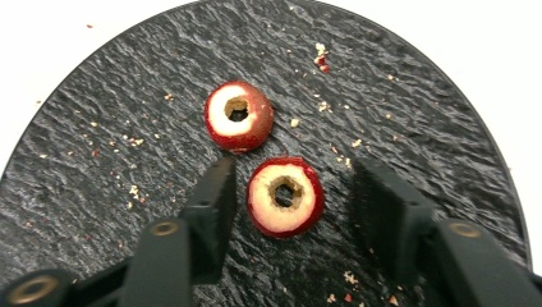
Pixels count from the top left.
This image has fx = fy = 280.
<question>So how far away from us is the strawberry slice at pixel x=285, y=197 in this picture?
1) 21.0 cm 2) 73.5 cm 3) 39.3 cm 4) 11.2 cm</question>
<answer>4) 11.2 cm</answer>
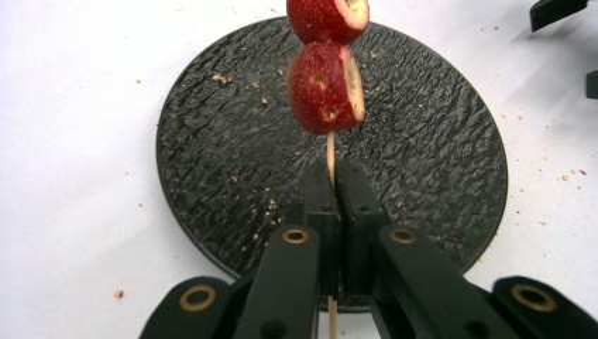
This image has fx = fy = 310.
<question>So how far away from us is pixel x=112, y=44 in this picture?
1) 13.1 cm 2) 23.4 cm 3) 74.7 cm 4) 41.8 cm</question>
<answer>2) 23.4 cm</answer>
